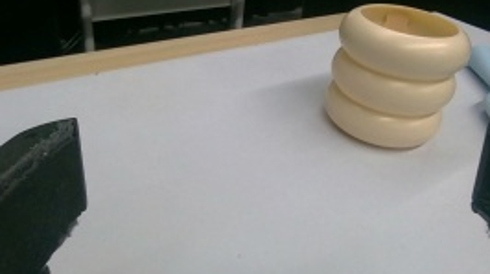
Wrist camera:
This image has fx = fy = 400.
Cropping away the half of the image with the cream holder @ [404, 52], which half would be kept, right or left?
left

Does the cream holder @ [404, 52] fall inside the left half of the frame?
no

